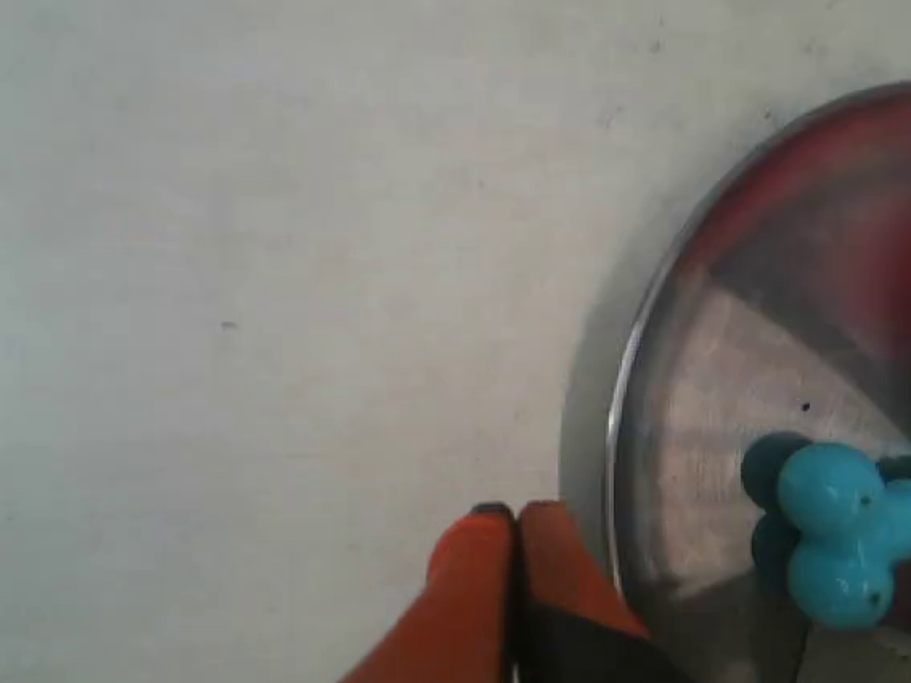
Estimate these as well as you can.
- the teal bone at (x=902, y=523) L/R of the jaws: Right.
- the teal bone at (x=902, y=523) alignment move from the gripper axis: 11.7 cm to the right and 6.3 cm down.
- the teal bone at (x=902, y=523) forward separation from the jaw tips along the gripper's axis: 10.8 cm.
